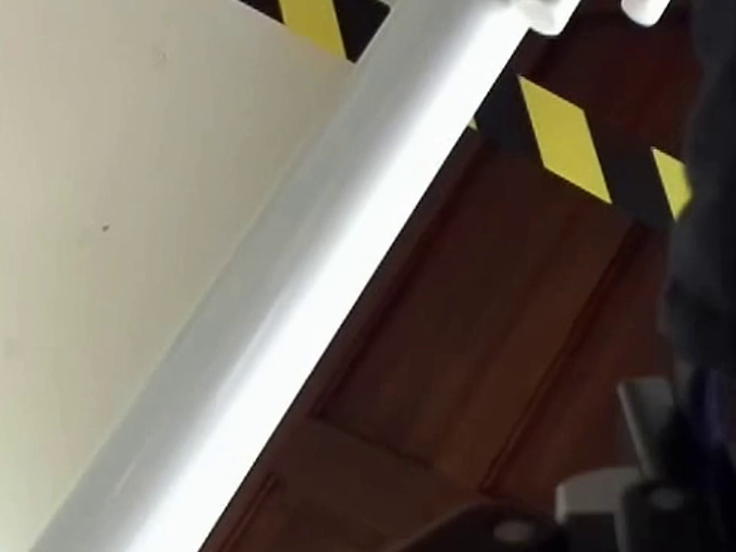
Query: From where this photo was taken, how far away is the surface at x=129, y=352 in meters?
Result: Depth: 1.8 meters.
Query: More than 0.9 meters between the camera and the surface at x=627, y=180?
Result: Nope
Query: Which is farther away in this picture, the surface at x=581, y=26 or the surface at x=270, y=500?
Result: The surface at x=581, y=26 is the more distant one.
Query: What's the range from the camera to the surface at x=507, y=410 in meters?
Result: It's about 1.7 meters away.
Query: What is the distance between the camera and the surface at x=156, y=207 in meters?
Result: That's 1.8 meters.
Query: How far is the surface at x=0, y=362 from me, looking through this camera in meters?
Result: The depth is 1.7 meters.
